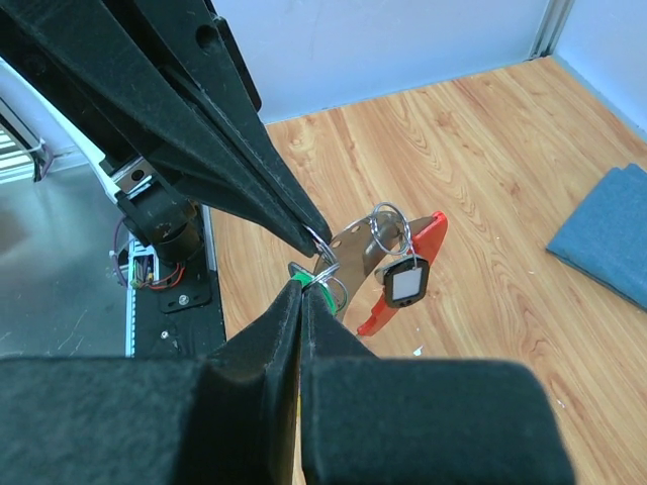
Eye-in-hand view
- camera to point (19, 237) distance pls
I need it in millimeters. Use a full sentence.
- The distance between the lens and point (19, 237) is 634 mm.
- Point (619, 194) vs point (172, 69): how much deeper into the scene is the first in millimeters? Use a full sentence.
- The depth of point (619, 194) minus the depth of point (172, 69) comes out to 427 mm.
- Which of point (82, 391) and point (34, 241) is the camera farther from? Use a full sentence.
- As for point (82, 391) and point (34, 241), the farther away is point (34, 241).
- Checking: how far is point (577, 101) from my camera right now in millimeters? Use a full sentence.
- Seen from the camera, point (577, 101) lies at a depth of 697 mm.
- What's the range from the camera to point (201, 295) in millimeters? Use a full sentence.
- In this image, the depth of point (201, 295) is roughly 535 mm.
